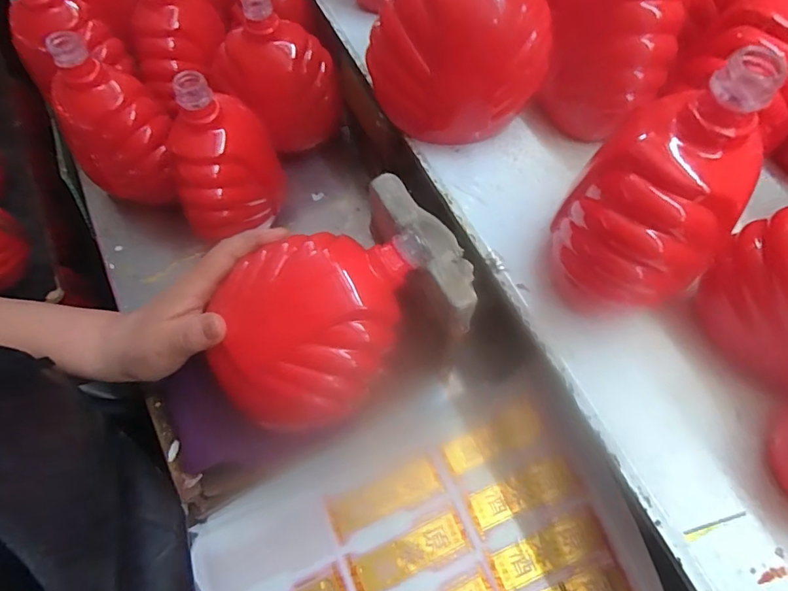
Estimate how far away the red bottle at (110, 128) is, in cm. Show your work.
Edges: (51, 33), (173, 203)
Real size ≈ 19.8 cm
Apparent size = sqrt((173 - 51)^2 + (203 - 33)^2) = 209 px
Focal length ≈ 500 px
Depth = focal length * real size / apparent size = 500 * 19.8 / 209 = 47.4 cm
